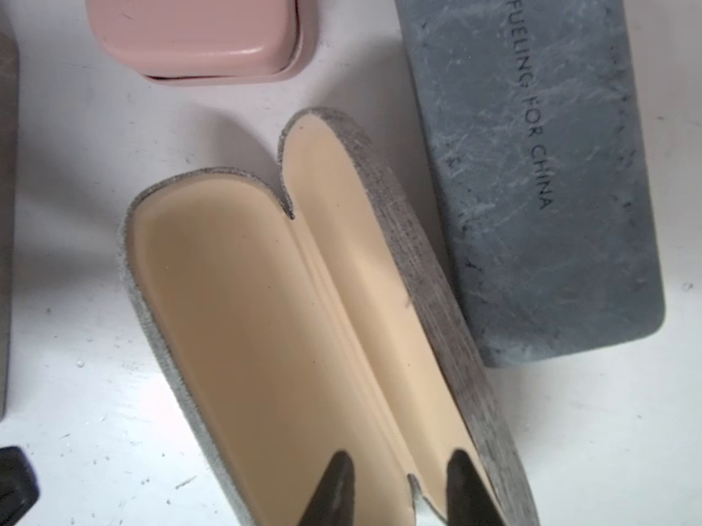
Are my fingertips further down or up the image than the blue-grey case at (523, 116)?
down
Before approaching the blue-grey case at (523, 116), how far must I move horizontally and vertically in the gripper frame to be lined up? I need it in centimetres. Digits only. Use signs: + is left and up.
[-3.9, 6.2]
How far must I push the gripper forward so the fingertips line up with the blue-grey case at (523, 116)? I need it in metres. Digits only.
0.069
